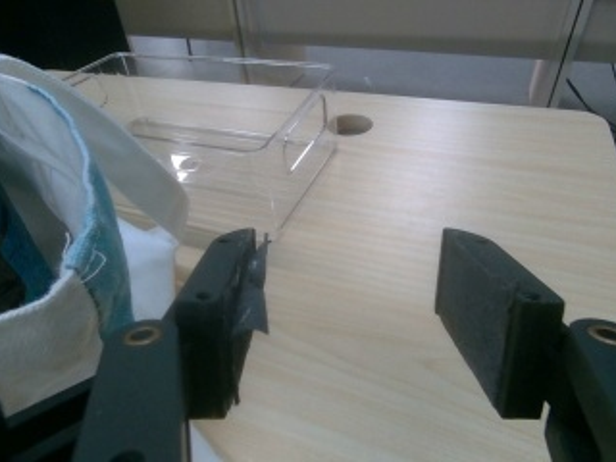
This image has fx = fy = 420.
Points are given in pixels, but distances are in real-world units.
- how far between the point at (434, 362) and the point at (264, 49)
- About 172.2 cm.
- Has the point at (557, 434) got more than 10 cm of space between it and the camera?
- no
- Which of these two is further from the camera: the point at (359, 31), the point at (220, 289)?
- The point at (359, 31) sits farther back.
